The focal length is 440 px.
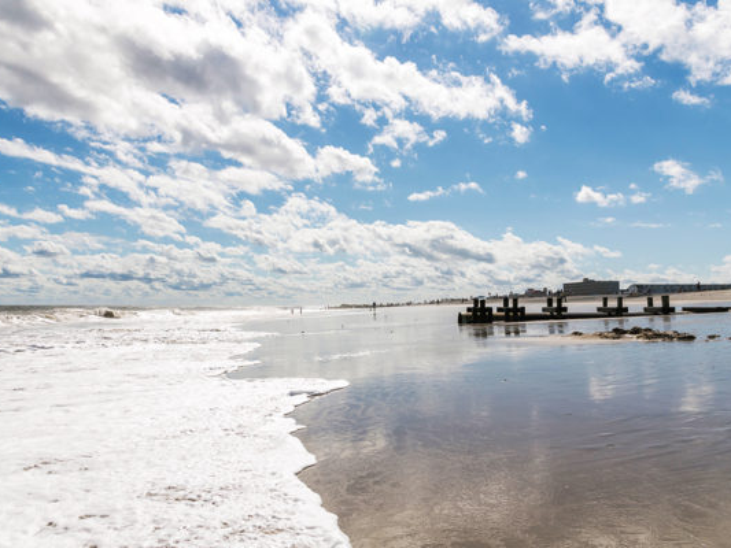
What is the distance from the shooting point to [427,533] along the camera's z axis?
369cm

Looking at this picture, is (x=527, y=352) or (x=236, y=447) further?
(x=527, y=352)

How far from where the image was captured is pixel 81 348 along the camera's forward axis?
69.0 feet

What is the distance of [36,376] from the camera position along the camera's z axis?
42.9 ft

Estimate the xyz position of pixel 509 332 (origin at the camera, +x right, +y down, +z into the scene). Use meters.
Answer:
(9.19, 3.76, 28.30)

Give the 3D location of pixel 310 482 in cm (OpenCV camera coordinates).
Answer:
(-63, 242, 506)

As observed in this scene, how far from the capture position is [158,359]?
16782 millimetres

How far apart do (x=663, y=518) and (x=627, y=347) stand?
1447cm

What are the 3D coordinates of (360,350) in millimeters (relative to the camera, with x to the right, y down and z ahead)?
(-244, 3351, 19228)

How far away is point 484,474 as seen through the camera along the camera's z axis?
4.90 m

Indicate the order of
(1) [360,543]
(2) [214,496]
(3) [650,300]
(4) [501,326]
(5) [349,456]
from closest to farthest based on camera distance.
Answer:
(1) [360,543] < (2) [214,496] < (5) [349,456] < (4) [501,326] < (3) [650,300]

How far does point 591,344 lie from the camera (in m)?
17.9

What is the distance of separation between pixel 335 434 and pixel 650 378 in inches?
298

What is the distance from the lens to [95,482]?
5211 millimetres

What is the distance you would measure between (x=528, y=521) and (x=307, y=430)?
4190mm

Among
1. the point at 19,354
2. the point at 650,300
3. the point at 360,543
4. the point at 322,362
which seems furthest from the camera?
the point at 650,300

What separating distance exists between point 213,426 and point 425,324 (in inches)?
1421

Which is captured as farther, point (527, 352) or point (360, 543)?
point (527, 352)

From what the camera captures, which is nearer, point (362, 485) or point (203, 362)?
point (362, 485)

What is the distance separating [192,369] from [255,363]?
2116 mm

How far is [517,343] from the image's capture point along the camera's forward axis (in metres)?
20.2

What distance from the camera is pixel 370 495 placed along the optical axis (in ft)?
14.9

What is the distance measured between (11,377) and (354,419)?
11498mm
